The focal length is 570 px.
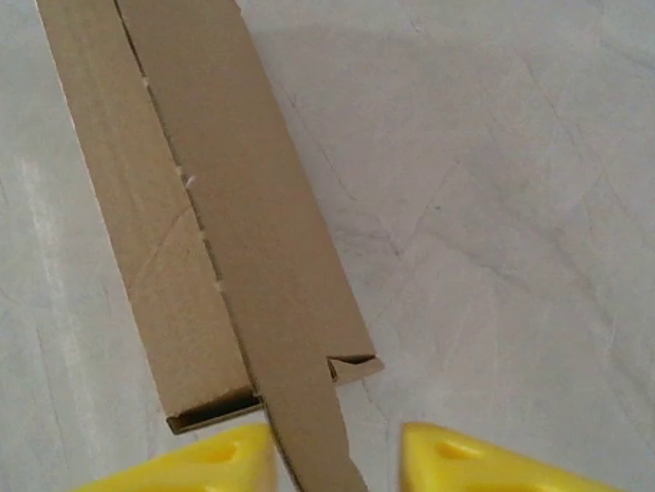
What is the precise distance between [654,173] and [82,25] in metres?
0.28

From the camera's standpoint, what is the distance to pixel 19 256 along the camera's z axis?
0.29 m

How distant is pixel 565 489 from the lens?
68mm

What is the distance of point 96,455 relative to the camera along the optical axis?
0.27 metres

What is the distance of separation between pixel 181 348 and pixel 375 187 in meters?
0.19

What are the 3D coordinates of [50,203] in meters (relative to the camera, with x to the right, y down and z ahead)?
(-0.145, -0.022, 0.294)

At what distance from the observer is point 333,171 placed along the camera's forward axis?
0.30m

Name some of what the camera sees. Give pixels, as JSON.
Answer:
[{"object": "box", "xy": [163, 181]}]

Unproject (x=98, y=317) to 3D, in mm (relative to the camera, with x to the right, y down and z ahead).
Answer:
(-115, 36, 284)

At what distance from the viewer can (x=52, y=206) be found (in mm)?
294

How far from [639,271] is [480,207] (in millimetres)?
86

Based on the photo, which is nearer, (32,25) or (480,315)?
(480,315)

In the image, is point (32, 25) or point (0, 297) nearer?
point (0, 297)

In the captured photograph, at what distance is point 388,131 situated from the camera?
29.9 centimetres

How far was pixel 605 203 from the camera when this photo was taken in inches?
11.48

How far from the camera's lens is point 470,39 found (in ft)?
1.01

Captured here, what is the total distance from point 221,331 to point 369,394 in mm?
174
